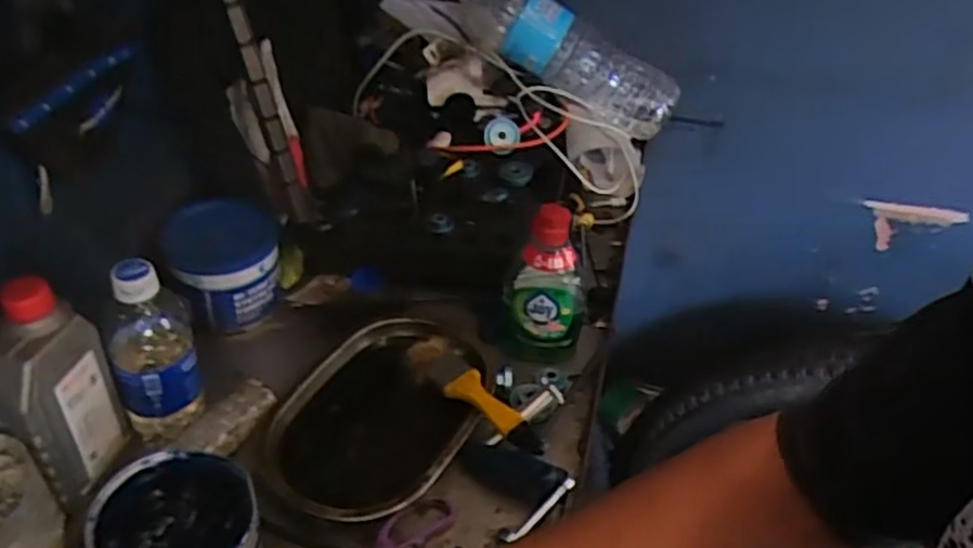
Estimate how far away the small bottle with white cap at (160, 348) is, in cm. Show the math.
Opposite edges: (134, 257), (165, 436)
Real size ≈ 14.4 cm
Apparent size = sqrt((165 - 134)^2 + (436 - 257)^2) = 182 px
Focal length ≈ 760 px
Depth = focal length * real size / apparent size = 760 * 14.4 / 182 = 60.1 cm
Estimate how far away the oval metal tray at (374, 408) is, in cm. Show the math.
Opposite edges: (448, 332), (304, 511)
Real size ≈ 19.8 cm
Apparent size = sqrt((448 - 304)^2 + (511 - 332)^2) = 230 px
Depth = focal length * real size / apparent size = 760 * 19.8 / 230 = 65.4 cm
